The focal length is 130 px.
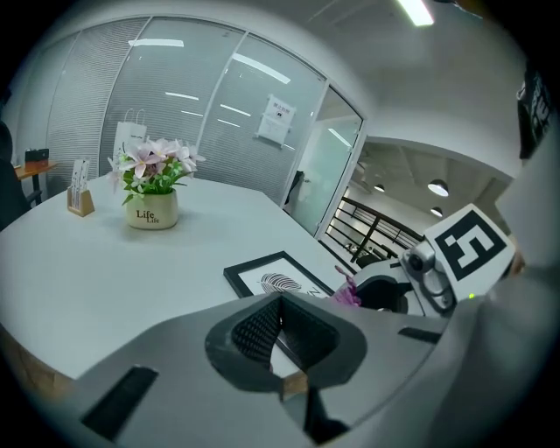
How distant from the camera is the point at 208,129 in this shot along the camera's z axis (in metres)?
0.980

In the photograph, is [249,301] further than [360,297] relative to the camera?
No

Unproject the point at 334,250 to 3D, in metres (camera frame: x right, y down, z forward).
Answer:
(0.954, 0.429, 2.145)

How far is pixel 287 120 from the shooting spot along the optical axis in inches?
48.05

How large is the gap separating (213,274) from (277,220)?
14.02 inches

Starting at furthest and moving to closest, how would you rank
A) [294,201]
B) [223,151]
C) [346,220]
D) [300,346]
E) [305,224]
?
[294,201], [305,224], [346,220], [223,151], [300,346]

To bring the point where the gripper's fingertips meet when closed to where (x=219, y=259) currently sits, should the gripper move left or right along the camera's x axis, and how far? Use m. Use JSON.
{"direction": "left", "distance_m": 0.119}

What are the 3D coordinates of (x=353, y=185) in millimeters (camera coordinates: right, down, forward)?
(2657, -1461, 4274)

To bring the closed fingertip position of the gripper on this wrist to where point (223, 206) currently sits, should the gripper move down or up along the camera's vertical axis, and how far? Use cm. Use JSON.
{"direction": "up", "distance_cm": 12.9}

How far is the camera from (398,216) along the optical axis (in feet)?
10.053

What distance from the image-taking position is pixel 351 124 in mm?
1688

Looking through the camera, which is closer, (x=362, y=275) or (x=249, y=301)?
(x=249, y=301)

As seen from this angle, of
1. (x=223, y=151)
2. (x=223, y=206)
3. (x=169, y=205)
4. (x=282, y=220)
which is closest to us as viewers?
(x=169, y=205)

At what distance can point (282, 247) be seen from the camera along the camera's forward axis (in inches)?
13.74

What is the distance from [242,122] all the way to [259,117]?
0.177 metres

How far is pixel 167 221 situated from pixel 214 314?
11.20 inches

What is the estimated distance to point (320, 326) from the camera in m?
0.061

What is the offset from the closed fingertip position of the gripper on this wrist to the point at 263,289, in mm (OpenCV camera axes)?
(-32, 48, 89)

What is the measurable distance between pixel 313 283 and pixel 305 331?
18.9 centimetres

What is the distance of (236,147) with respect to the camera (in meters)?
1.170

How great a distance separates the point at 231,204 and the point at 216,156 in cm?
93.8

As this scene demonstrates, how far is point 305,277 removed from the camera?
257 mm

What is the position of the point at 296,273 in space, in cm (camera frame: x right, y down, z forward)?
(3.5, 9.8, 26.0)

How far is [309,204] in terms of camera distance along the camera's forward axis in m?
2.462

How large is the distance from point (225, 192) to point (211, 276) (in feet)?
1.833

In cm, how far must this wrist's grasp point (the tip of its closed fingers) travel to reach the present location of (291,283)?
13.4

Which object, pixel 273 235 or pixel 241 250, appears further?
pixel 273 235
